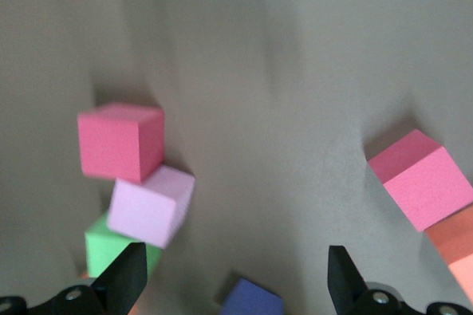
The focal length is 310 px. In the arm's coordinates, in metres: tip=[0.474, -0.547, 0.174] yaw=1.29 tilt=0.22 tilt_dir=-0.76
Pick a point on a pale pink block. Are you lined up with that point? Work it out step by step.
Pale pink block: pixel (147, 211)
Spot straight below the gripper: (265, 153)
Gap right in the picture: about -0.113 m
Gap up in the picture: about -0.043 m
Picture right, in the arm's axes = (cos(yaw), sin(yaw)) = (cos(1.29), sin(1.29)) = (0.277, 0.961)
Picture up, in the arm's axes = (-sin(yaw), cos(yaw)) = (-0.961, 0.277)
Move = gap right * picture right + gap up * picture up = -0.113 * (0.277, 0.961) + (-0.043) * (-0.961, 0.277) = (0.010, -0.121) m
New position = tip + move = (0.474, -0.547) + (0.010, -0.121) = (0.484, -0.668) m
Length of the move = sqrt(0.010^2 + (-0.121)^2) = 0.121 m
Lined up (within 0.02 m)? 0.121 >= 0.02, so no
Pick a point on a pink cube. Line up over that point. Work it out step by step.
Pink cube: pixel (121, 135)
Spot straight below the gripper: (265, 153)
Gap right in the picture: about -0.129 m
Gap up in the picture: about 0.035 m
Picture right, in the arm's axes = (cos(yaw), sin(yaw)) = (cos(1.29), sin(1.29)) = (0.277, 0.961)
Picture up, in the arm's axes = (-sin(yaw), cos(yaw)) = (-0.961, 0.277)
Move = gap right * picture right + gap up * picture up = -0.129 * (0.277, 0.961) + 0.035 * (-0.961, 0.277) = (-0.069, -0.114) m
New position = tip + move = (0.474, -0.547) + (-0.069, -0.114) = (0.405, -0.661) m
Length of the move = sqrt((-0.069)^2 + (-0.114)^2) = 0.133 m
Lined up to begin with (within 0.02 m)? 0.133 >= 0.02, so no
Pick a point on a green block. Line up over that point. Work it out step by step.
Green block: pixel (105, 243)
Spot straight below the gripper: (265, 153)
Gap right in the picture: about -0.164 m
Gap up in the picture: about -0.083 m
Picture right, in the arm's axes = (cos(yaw), sin(yaw)) = (cos(1.29), sin(1.29)) = (0.277, 0.961)
Picture up, in the arm's axes = (-sin(yaw), cos(yaw)) = (-0.961, 0.277)
Move = gap right * picture right + gap up * picture up = -0.164 * (0.277, 0.961) + (-0.083) * (-0.961, 0.277) = (0.034, -0.181) m
New position = tip + move = (0.474, -0.547) + (0.034, -0.181) = (0.508, -0.728) m
Length of the move = sqrt(0.034^2 + (-0.181)^2) = 0.184 m
Lined up to begin with (within 0.02 m)? 0.184 >= 0.02, so no
